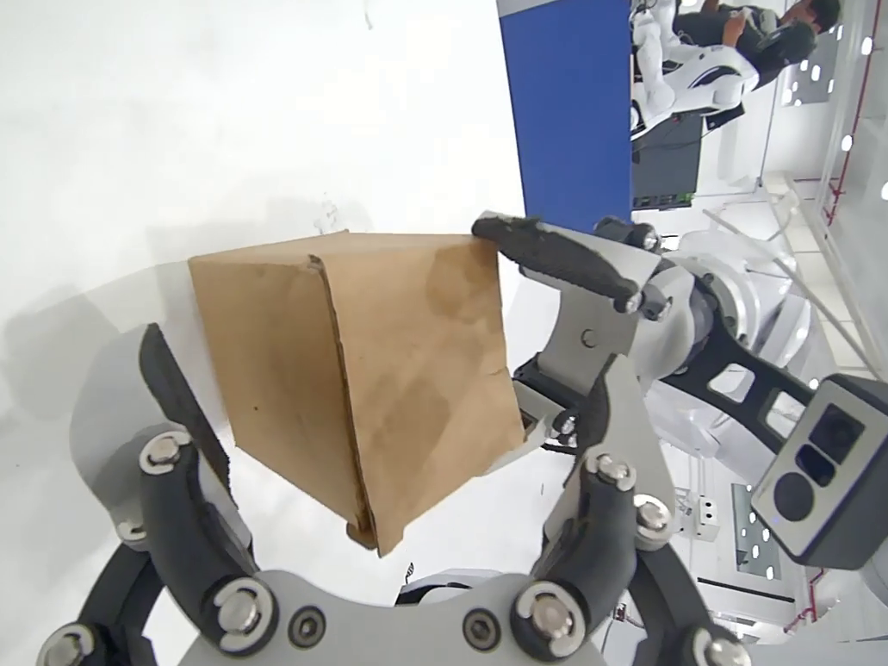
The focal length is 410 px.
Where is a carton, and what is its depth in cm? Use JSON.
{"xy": [372, 382], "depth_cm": 11.5}
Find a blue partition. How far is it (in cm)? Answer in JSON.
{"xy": [573, 65], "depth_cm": 85.8}
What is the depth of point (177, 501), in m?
0.070
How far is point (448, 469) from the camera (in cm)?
13.6
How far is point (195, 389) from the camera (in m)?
0.170
